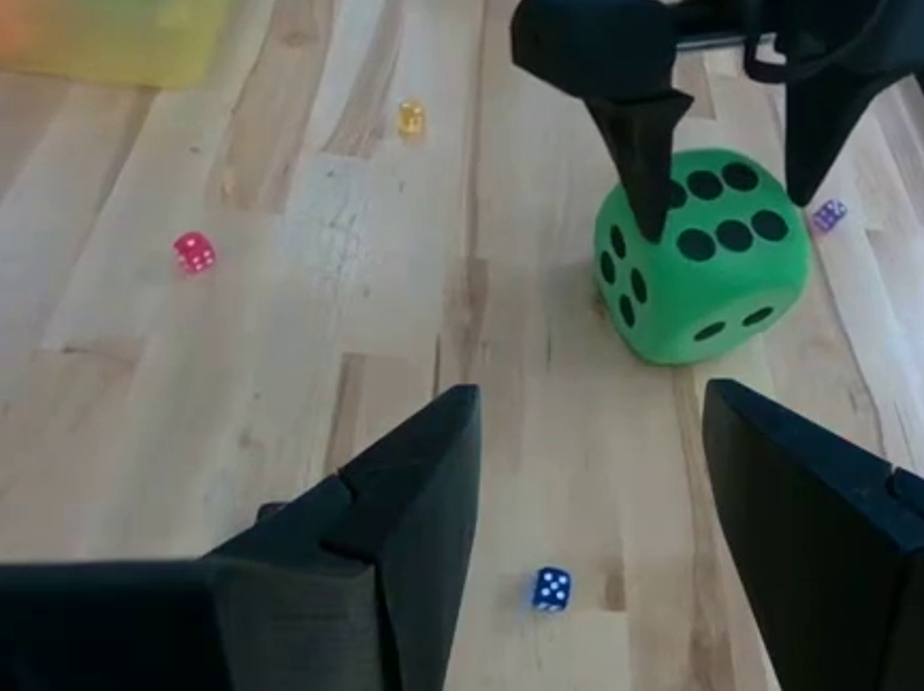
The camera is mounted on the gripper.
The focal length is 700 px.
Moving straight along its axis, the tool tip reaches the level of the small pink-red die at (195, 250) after 8.9 inches.
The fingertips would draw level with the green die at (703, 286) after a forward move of 7.4 inches.
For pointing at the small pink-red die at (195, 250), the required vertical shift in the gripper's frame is down.
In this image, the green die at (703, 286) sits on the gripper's right.
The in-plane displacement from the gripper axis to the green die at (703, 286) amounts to 2.4 inches right and 1.7 inches down.
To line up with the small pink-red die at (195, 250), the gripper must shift left.
